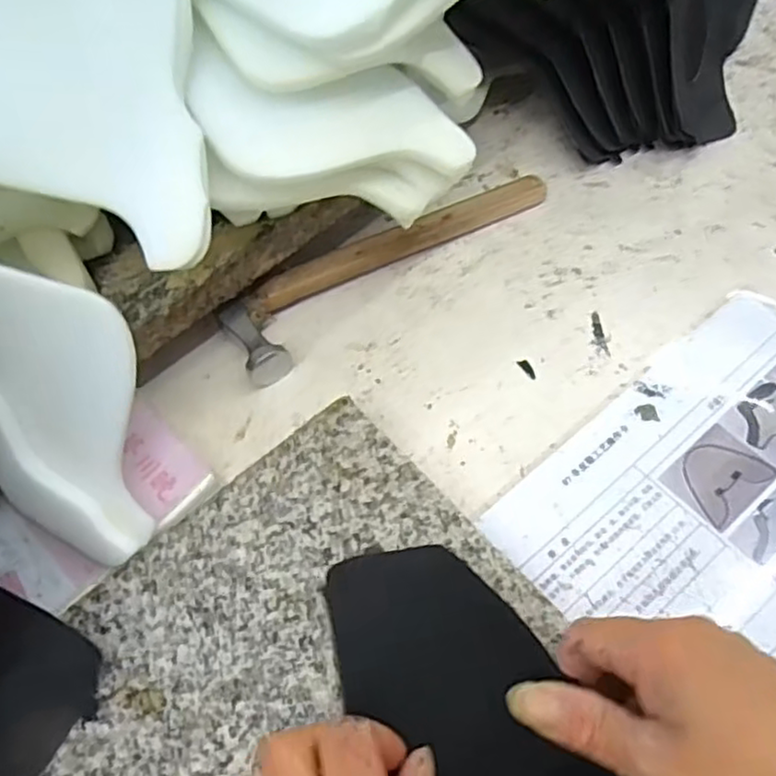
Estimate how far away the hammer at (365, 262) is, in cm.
45.6
